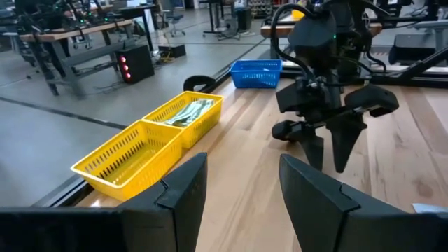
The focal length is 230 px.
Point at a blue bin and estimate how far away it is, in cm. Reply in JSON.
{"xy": [255, 73], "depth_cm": 66.6}
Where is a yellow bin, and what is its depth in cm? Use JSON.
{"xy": [123, 167], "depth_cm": 41.6}
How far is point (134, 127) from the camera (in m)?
0.442
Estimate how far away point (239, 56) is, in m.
4.233
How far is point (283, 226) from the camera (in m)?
0.290
